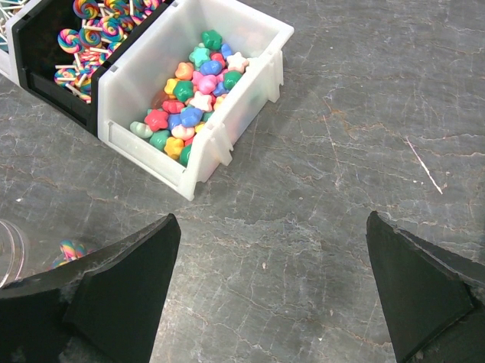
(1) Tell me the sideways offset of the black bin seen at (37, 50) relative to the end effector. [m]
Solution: left 0.249
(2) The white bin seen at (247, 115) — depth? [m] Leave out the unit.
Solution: 0.339
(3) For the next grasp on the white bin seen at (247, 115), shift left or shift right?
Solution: left
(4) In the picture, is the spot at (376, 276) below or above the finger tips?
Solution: below
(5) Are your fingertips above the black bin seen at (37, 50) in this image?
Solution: no
